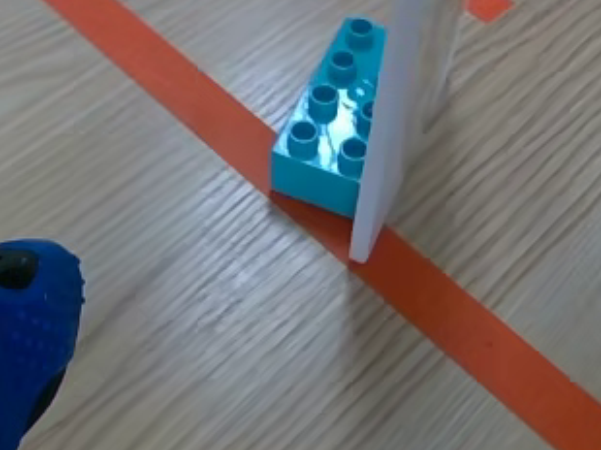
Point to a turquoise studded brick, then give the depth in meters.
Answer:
(334, 128), 0.227 meters

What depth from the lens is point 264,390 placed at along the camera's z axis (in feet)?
0.678

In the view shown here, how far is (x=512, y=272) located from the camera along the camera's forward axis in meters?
0.229

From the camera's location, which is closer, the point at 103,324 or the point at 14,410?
the point at 14,410

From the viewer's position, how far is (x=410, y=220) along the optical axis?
0.775ft

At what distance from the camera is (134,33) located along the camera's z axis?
0.267 meters

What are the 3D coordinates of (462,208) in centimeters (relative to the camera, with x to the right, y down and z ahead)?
(5.1, -0.5, 24.0)

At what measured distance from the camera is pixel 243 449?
19.9 cm

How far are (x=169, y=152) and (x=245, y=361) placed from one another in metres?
0.074

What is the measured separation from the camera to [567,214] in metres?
0.241

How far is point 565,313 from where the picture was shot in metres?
0.224

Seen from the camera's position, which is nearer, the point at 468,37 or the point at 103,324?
the point at 103,324

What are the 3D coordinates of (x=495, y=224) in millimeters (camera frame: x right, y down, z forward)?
(61, 0, 237)

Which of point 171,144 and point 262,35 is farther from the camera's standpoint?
point 262,35

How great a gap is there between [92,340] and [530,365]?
0.123 meters

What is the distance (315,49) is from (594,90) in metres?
0.100

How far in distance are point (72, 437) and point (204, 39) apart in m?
0.141

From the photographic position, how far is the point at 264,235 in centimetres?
23.1
